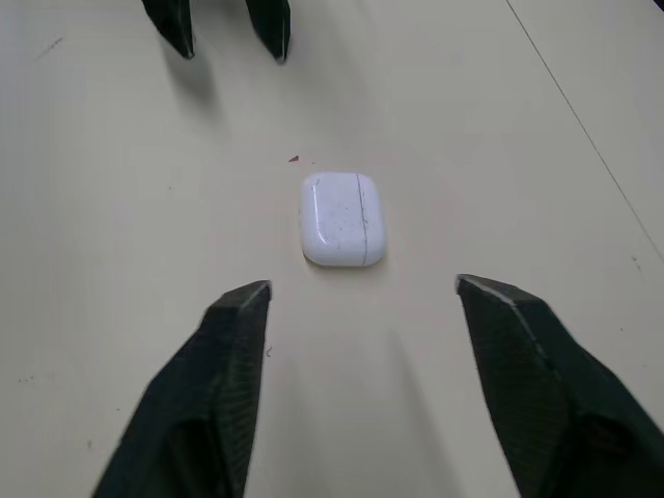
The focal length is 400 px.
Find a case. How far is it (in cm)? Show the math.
Location: (343, 217)
Endpoints: (342, 172), (342, 266)
Size in pixels = 266 - 172 = 94 px
Actual size ~ 5.2 cm
Depth = focal length * actual size / size in pixels = 400 * 5.2 / 94 = 22.1 cm
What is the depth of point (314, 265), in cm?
20.6
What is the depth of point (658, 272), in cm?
27.3
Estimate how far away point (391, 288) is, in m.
0.209
